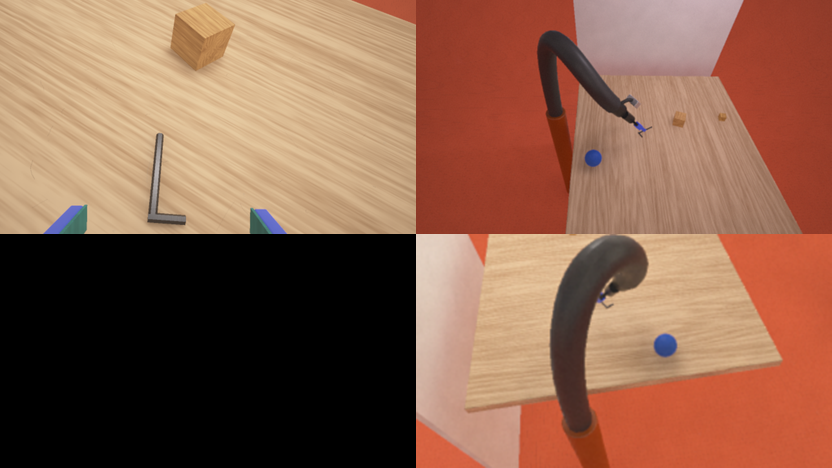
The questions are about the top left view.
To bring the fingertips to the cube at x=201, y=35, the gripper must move 0.03 metres right, 0.13 metres up and 0.14 metres forward.
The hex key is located 0.08 metres from the end effector's fingertips.
